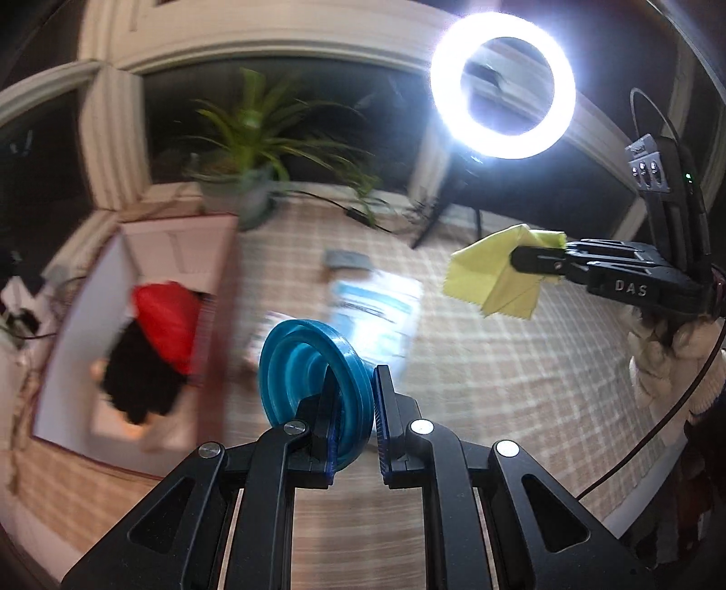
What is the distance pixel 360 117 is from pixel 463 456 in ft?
1.887

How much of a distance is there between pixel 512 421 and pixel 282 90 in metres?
0.614

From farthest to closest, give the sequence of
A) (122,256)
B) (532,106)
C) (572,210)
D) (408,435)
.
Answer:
(572,210)
(532,106)
(122,256)
(408,435)

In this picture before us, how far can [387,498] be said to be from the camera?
22.2 cm

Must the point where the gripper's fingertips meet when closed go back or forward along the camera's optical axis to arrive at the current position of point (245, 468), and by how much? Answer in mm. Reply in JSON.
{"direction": "back", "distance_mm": 68}

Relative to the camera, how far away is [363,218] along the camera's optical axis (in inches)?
21.02

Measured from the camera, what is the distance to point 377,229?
0.529m

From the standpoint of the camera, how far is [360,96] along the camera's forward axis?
0.434 metres

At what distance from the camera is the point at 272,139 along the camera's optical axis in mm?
410

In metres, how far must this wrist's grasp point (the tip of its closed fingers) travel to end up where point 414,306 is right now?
0.275

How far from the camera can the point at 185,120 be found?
41.2cm

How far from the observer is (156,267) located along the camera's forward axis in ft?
1.125

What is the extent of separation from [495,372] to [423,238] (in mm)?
271

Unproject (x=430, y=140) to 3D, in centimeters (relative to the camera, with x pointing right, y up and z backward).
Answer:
(15.0, 33.2, -49.3)

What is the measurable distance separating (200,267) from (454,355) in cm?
38.3

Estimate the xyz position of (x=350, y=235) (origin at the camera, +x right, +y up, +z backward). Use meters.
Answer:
(-0.014, 0.121, -0.500)

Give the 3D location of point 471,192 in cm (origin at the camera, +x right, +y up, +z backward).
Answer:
(28.3, 27.2, -61.7)

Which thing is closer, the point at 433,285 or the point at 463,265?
the point at 463,265

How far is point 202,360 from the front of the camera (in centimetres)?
19.1

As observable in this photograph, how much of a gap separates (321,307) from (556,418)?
378 mm

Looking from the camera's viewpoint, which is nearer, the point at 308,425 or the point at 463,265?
the point at 308,425

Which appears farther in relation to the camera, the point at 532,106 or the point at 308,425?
the point at 532,106

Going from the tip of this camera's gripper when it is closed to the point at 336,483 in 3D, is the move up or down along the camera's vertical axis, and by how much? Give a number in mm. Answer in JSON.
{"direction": "down", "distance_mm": 138}

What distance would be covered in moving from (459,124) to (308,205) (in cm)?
33.9

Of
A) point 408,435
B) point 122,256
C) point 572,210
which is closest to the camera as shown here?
point 408,435

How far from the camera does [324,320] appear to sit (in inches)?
14.09

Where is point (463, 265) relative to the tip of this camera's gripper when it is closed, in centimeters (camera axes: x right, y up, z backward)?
(8.1, 6.2, -7.2)
